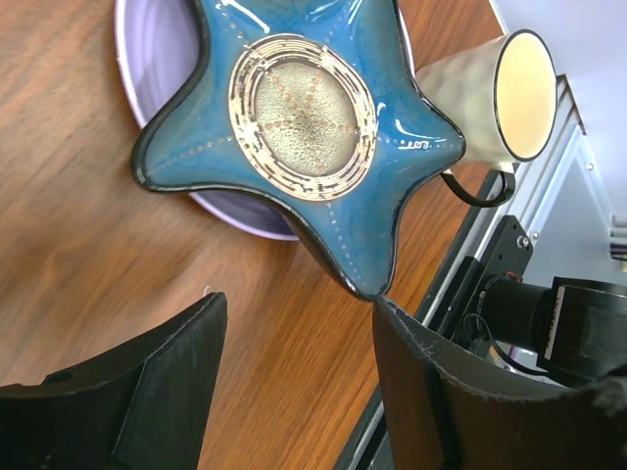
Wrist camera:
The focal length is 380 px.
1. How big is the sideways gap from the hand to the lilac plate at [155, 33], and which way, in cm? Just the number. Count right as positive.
-7.6
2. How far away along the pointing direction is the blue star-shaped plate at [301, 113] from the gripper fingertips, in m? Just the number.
0.135
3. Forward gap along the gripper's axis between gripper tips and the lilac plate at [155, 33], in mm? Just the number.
128
